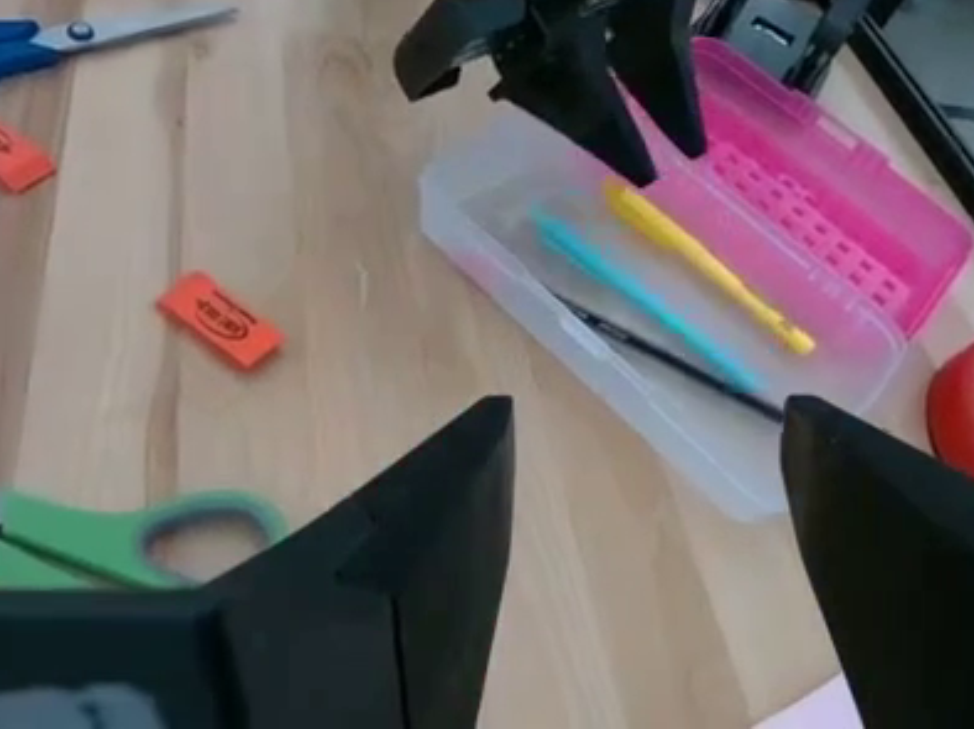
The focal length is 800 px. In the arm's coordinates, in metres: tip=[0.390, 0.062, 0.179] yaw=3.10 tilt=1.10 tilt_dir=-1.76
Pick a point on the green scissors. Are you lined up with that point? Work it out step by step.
Green scissors: pixel (18, 542)
Spot straight below the gripper: below the image
Gap right in the image ≈ -0.131 m
Gap up in the image ≈ 0.041 m
Image right, in the arm's axes = (cos(yaw), sin(yaw)) = (cos(3.10), sin(3.10)) = (-0.999, 0.042)
Image up, in the arm's axes = (-sin(yaw), cos(yaw)) = (-0.042, -0.999)
Move = gap right × image right + gap up × image up = -0.131 × (-0.999, 0.042) + 0.041 × (-0.042, -0.999) = (0.129, -0.046) m
Target = tip + move = (0.390, 0.062) + (0.129, -0.046) = (0.519, 0.016) m
Length of the move = √(0.129² + (-0.046)²) = 0.137 m
Lined up (within 0.02 m)? 0.137 ≥ 0.02, so no
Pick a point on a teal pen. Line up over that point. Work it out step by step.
Teal pen: pixel (562, 238)
Spot straight below the gripper: below the image
Gap right in the image ≈ 0.039 m
Gap up in the image ≈ 0.220 m
Image right, in the arm's axes = (cos(yaw), sin(yaw)) = (cos(3.10), sin(3.10)) = (-0.999, 0.042)
Image up, in the arm's axes = (-sin(yaw), cos(yaw)) = (-0.042, -0.999)
Move = gap right × image right + gap up × image up = 0.039 × (-0.999, 0.042) + 0.220 × (-0.042, -0.999) = (-0.048, -0.218) m
Target = tip + move = (0.390, 0.062) + (-0.048, -0.218) = (0.342, -0.156) m
Length of the move = √((-0.048)² + (-0.218)²) = 0.223 m
Lined up already (within 0.02 m)? 0.223 ≥ 0.02, so no
